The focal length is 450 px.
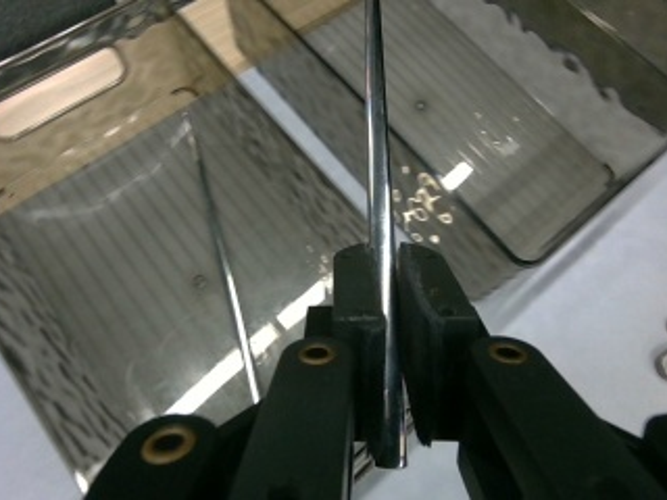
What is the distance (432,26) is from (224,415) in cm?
31.5

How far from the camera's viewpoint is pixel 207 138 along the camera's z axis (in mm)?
304

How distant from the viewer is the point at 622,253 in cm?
29.2

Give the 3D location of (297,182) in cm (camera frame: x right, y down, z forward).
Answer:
(-2.0, -3.8, 25.5)

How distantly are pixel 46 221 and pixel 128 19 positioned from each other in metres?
0.130

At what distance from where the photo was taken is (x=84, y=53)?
0.256 metres

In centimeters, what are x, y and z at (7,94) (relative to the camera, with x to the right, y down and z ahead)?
(-17.8, -8.5, 25.2)

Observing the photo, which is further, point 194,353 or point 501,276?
point 194,353

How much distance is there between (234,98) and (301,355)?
0.216 metres

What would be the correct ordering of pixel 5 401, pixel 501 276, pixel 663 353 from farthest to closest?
pixel 663 353
pixel 5 401
pixel 501 276

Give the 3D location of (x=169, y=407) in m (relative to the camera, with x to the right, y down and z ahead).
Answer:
(-0.088, 0.085, 0.247)

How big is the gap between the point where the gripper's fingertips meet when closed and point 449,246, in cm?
14.4

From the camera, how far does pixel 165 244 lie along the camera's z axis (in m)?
0.279

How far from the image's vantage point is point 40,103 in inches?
10.60

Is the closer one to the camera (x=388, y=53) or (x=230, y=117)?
(x=230, y=117)

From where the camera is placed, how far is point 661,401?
0.851 ft

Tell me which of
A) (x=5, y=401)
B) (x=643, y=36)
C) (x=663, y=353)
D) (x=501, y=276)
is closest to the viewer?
(x=501, y=276)

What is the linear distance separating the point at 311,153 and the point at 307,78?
53mm

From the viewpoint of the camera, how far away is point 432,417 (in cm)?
7.5

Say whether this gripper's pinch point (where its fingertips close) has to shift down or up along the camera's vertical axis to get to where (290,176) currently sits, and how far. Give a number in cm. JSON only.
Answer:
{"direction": "up", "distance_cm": 4.9}

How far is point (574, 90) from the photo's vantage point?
30.0cm

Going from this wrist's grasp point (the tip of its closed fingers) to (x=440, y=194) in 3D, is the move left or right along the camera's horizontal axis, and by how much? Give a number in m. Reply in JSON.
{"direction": "right", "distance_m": 0.040}

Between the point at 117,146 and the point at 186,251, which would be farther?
the point at 117,146

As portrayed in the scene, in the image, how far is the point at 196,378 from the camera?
253mm

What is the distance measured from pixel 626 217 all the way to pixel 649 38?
119mm

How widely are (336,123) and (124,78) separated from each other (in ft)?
0.450

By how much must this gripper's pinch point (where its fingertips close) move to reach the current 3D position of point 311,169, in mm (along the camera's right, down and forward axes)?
(-24, -46, 107)
